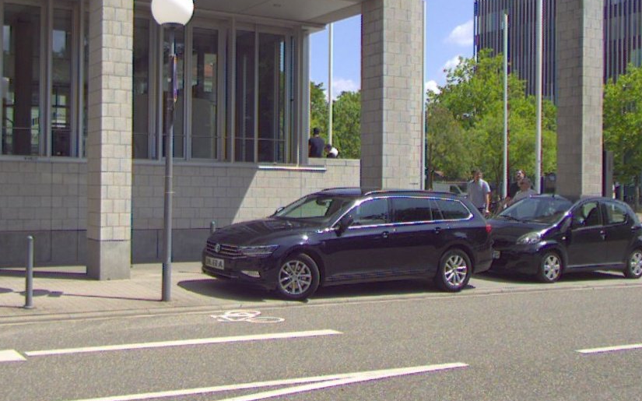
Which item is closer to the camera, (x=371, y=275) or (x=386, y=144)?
(x=371, y=275)

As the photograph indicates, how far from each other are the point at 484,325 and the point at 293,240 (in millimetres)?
3182

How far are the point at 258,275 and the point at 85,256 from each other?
3.03 metres

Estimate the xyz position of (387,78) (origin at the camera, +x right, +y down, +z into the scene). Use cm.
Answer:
(117, -215, 1434)

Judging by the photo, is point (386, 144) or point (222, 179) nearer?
point (386, 144)

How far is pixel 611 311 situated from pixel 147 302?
18.3ft

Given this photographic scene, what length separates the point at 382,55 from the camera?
14.3 m

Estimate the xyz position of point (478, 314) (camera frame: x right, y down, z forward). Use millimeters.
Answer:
(1743, 1237, 9217)

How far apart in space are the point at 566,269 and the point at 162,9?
29.1 ft

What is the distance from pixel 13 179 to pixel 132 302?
16.7ft

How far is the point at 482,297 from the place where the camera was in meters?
10.9

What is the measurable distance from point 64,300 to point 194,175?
6484mm

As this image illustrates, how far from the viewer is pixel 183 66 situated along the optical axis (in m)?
15.2

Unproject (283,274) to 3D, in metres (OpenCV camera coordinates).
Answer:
(-0.52, 0.96, 10.49)

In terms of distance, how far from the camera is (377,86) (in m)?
14.3

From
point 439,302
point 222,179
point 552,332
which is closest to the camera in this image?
point 552,332

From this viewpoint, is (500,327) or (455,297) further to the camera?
(455,297)

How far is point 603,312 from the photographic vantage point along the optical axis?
9.89 m

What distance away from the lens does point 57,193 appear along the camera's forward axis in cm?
1332

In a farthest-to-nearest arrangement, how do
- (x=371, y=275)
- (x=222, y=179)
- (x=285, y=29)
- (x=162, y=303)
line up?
(x=285, y=29) > (x=222, y=179) > (x=371, y=275) > (x=162, y=303)

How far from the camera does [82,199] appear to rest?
1152 cm

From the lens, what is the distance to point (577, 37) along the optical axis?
57.2 ft

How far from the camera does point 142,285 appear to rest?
1013cm
